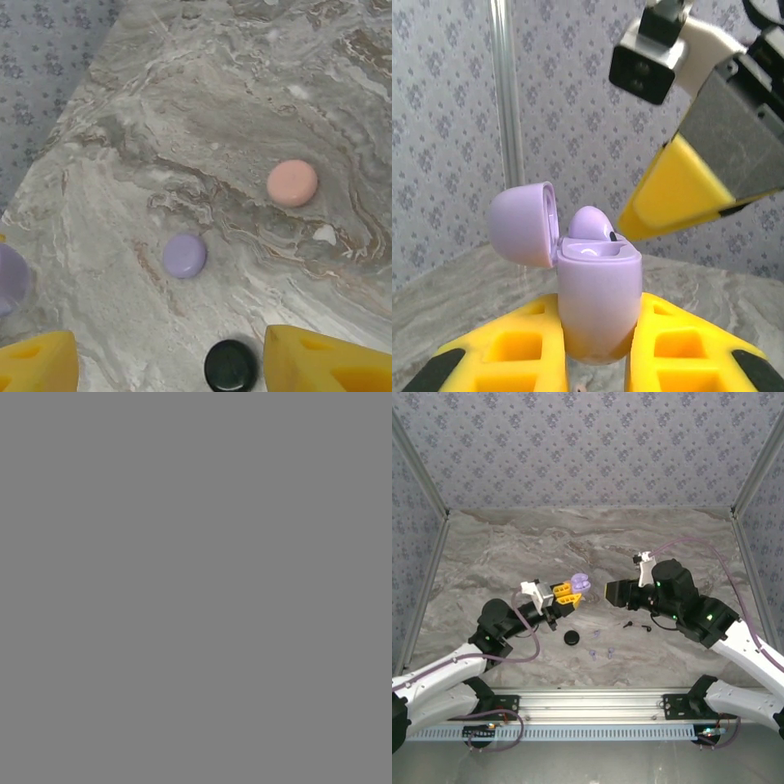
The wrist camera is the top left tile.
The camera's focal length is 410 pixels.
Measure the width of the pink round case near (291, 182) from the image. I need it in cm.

5.0 cm

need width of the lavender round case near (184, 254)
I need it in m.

0.048 m

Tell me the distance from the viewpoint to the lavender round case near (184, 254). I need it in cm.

42.9 cm

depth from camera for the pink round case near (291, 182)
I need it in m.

0.396 m

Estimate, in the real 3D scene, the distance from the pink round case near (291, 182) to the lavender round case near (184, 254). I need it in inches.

5.2 in

